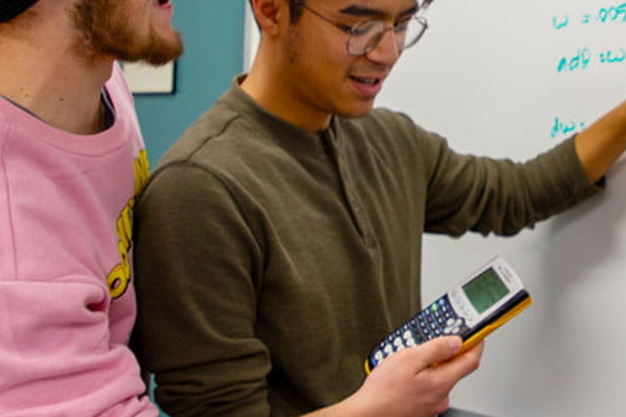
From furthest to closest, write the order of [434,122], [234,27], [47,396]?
[234,27]
[434,122]
[47,396]

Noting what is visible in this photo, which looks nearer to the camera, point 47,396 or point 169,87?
point 47,396

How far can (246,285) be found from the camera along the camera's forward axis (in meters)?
0.93

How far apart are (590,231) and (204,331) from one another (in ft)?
1.69

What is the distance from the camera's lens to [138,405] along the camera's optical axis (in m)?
0.87

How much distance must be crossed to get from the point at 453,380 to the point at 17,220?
419 millimetres

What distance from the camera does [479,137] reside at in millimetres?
1294

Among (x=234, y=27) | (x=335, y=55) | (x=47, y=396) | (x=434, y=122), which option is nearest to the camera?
(x=47, y=396)

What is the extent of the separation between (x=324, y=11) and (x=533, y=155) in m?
0.39

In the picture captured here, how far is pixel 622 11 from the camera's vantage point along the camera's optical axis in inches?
43.0

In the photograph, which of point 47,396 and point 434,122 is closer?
point 47,396

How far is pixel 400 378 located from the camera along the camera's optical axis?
34.8 inches

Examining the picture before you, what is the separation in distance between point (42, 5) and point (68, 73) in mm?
65

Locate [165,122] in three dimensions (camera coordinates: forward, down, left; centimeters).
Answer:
(201, -18, 30)

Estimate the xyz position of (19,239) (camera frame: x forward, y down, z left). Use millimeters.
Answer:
(836, 24, 241)

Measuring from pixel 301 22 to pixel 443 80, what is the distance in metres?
0.39

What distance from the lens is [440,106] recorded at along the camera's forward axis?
1.35 m

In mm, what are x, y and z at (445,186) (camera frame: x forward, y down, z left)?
(1182, -28, -168)

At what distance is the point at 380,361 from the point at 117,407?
246 mm

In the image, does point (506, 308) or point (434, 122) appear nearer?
point (506, 308)

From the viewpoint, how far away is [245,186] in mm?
955

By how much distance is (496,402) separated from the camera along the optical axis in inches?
50.8

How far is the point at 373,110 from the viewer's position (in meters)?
1.21
